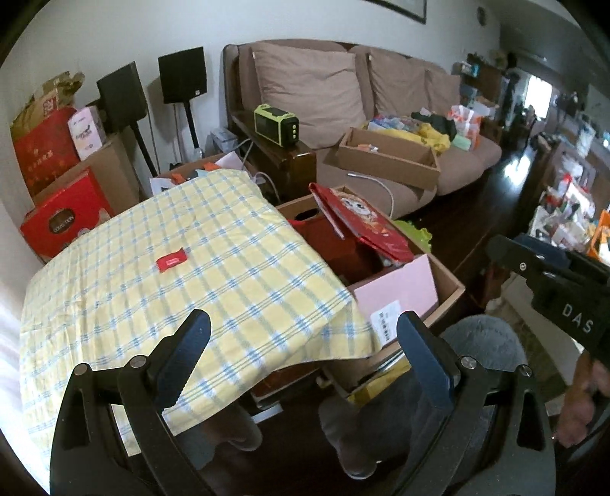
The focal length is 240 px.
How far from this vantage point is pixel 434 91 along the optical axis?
120.5 centimetres

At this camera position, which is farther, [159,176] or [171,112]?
[171,112]

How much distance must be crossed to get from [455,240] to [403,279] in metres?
1.053

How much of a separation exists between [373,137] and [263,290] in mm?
856

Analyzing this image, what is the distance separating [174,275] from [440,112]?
1.821 m

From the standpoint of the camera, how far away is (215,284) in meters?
0.272

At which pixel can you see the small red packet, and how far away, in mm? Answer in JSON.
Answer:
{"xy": [171, 261], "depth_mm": 290}

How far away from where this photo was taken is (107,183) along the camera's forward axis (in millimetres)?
549

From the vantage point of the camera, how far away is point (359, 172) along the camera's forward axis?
0.790 meters

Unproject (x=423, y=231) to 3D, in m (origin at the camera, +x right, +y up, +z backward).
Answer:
(0.429, 0.051, -0.757)

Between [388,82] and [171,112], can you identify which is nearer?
[171,112]

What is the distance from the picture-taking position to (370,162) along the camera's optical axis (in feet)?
2.453

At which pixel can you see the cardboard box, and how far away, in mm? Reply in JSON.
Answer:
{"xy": [446, 301], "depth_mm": 331}

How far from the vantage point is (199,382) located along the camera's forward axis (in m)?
0.189

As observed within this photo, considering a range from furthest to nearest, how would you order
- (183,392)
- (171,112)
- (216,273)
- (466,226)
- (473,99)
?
(473,99) > (466,226) > (171,112) > (216,273) > (183,392)

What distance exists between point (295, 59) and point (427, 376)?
1075 millimetres

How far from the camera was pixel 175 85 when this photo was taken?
0.657 m

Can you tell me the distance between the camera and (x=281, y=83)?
76.4 centimetres

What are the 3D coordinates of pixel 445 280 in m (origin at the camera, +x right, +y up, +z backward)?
(0.261, -0.063, -0.369)
